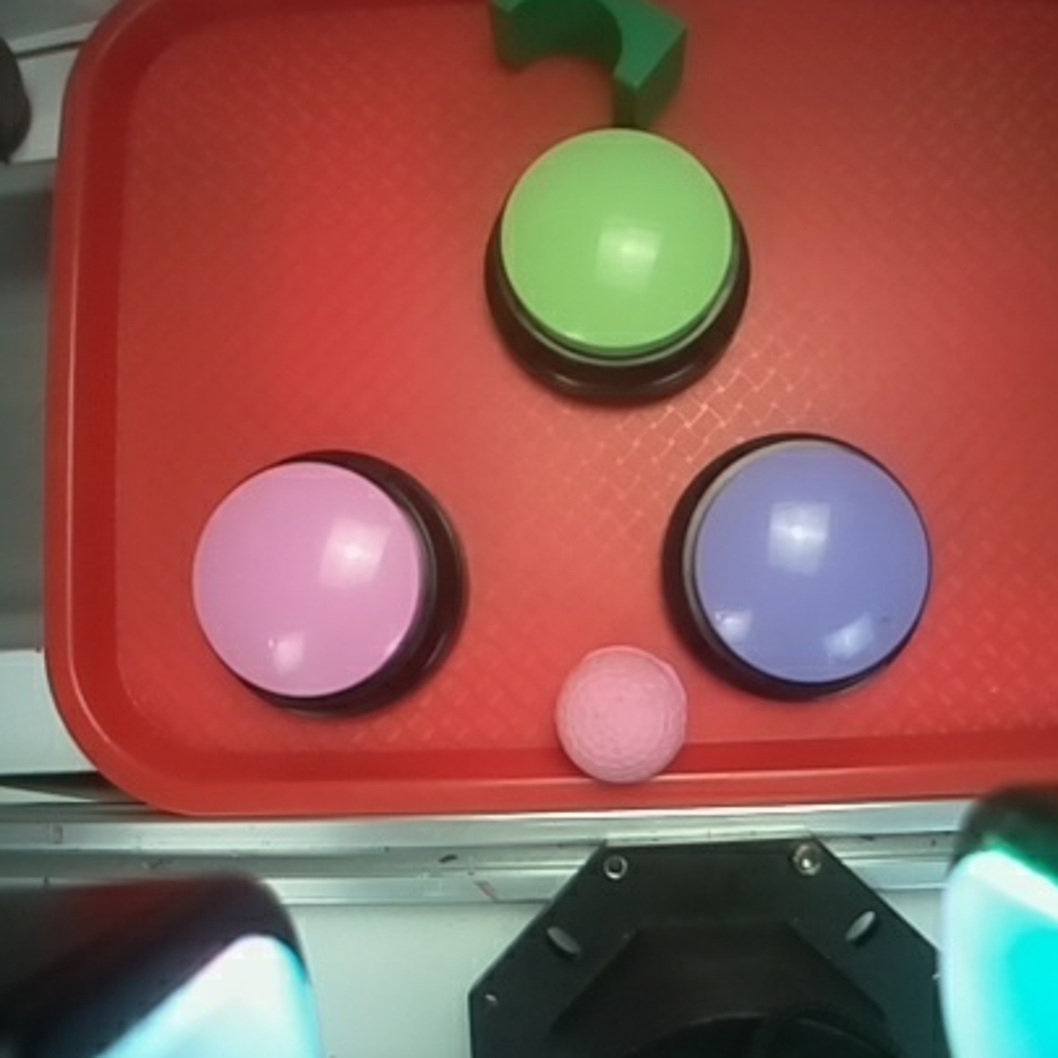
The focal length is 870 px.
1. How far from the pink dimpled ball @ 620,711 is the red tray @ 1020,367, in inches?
Approximately 7.1 inches.
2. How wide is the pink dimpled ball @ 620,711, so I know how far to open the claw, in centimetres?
Approximately 4.1 centimetres.
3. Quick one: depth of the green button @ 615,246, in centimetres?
Approximately 25.7 centimetres.
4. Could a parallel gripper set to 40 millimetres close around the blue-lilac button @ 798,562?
No.
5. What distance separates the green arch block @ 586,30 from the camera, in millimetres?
Approximately 283 millimetres.
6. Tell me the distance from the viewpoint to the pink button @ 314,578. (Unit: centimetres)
Approximately 25.0 centimetres.
